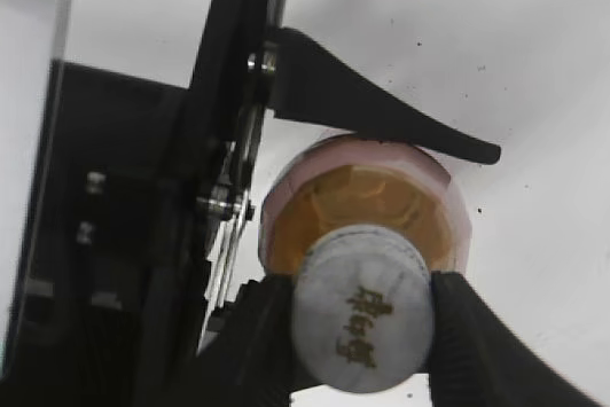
Query: Is the width of the cap above 1 centimeter?
Options: No | Yes
Result: Yes
